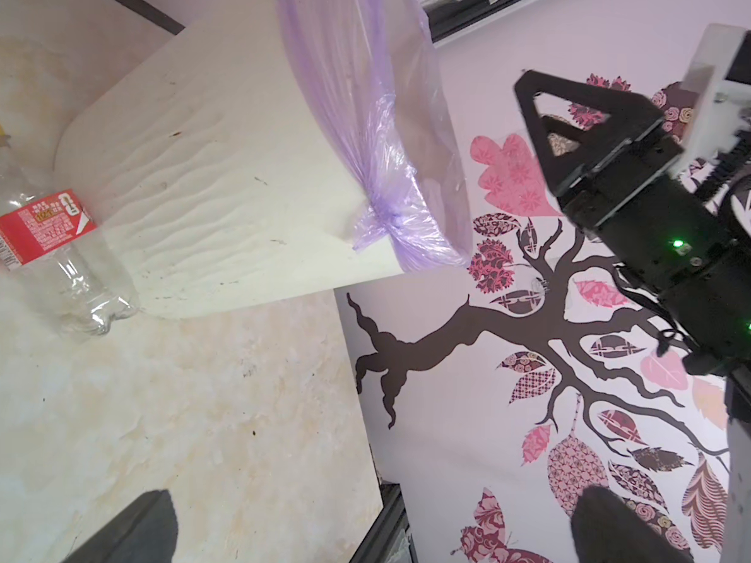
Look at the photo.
- Is it a move to the right to line the TCP up with the red label? True or false?
= false
- How far is the red label in front of your fingers, counting only the gripper's forward direction? (in centimeters) Just the number.
= 21.1
